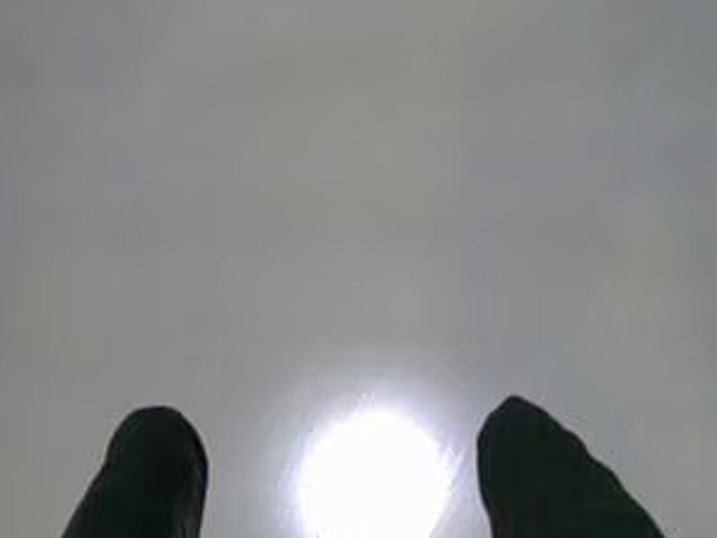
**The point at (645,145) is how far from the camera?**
88.7 centimeters.

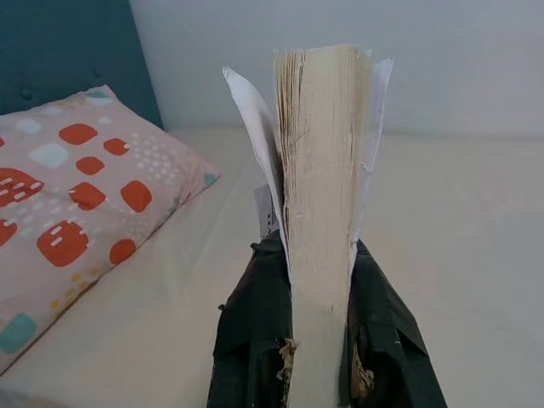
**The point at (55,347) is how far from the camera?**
49.3 centimeters.

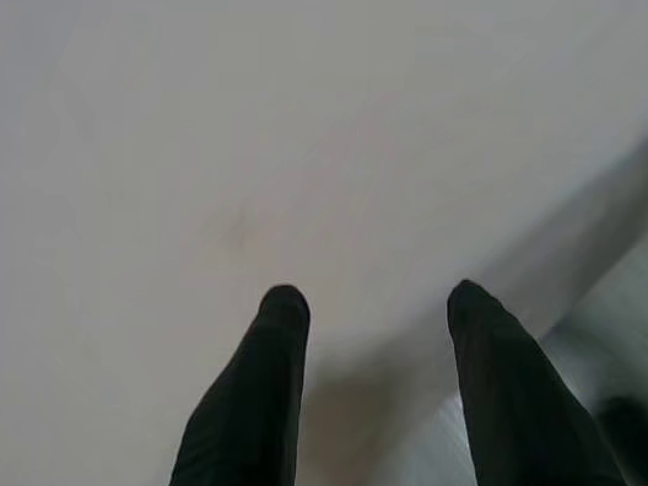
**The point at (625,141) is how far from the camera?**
27.8 centimeters.

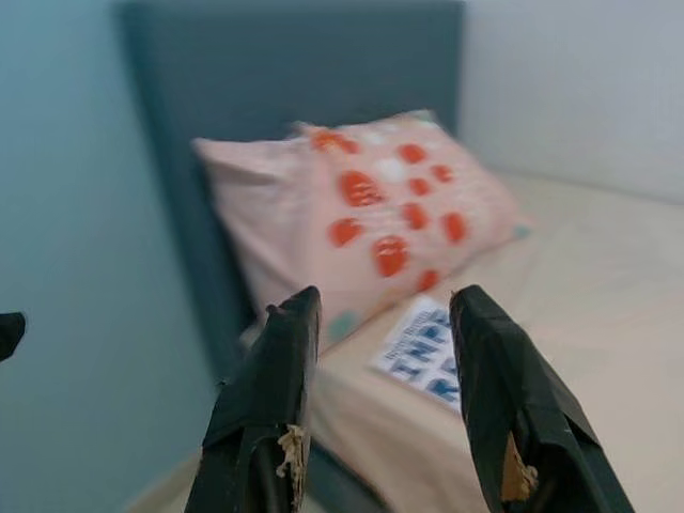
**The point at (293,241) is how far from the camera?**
60.9 centimeters.

